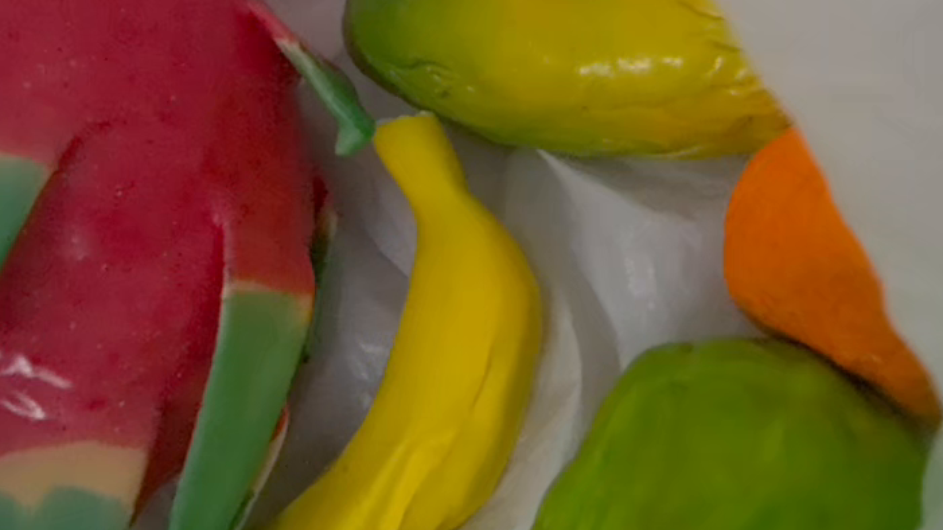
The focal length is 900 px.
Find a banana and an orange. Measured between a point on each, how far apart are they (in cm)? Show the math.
Banana: pixel (423, 466), depth ≈ 18.3 cm
Orange: pixel (799, 269), depth ≈ 15.7 cm
Offset in the image plane ≈ 8.0 cm
Depth offset = 18.3 - 15.7 = 2.6 cm
Distance = √(offset in the image plane² + depth offset²) = √(8.0² + 2.6²) = 8.4 cm
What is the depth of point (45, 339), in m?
0.16
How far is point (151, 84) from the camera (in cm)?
17.2
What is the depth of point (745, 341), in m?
0.16
